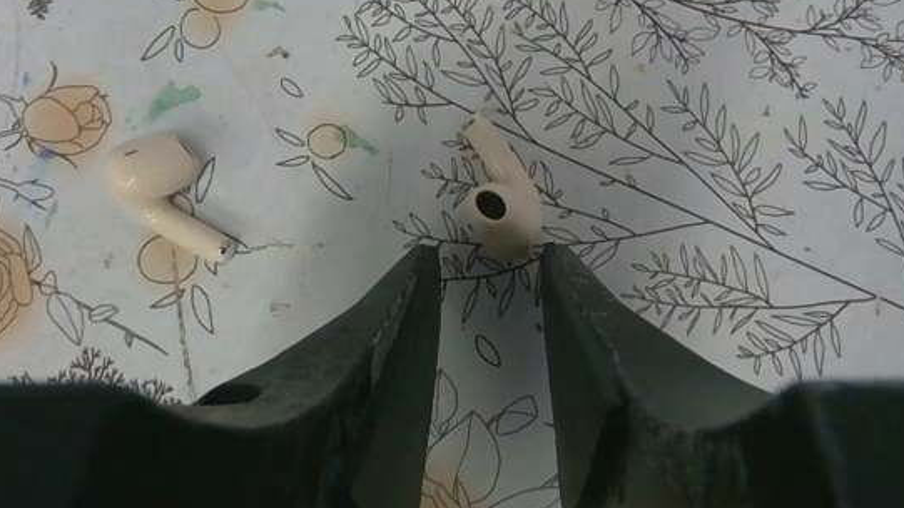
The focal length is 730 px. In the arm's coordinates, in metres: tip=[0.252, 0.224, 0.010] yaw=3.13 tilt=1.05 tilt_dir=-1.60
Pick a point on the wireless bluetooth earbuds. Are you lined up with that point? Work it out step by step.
Wireless bluetooth earbuds: at (498, 203)
Spot straight below the gripper: (489, 264)
Gap right in the image ≈ 0.003 m
Gap up in the image ≈ 0.013 m
Image right, in the arm's axes = (cos(yaw), sin(yaw)) = (cos(3.13), sin(3.13)) = (-1.000, 0.012)
Image up, in the arm's axes = (-sin(yaw), cos(yaw)) = (-0.012, -1.000)
Move = gap right × image right + gap up × image up = 0.003 × (-1.000, 0.012) + 0.013 × (-0.012, -1.000) = (-0.003, -0.013) m
Goal = tip + move = (0.252, 0.224) + (-0.003, -0.013) = (0.249, 0.211) m
Length of the move = √((-0.003)² + (-0.013)²) = 0.013 m
Lined up (within 0.02 m)? 0.013 < 0.02, so yes
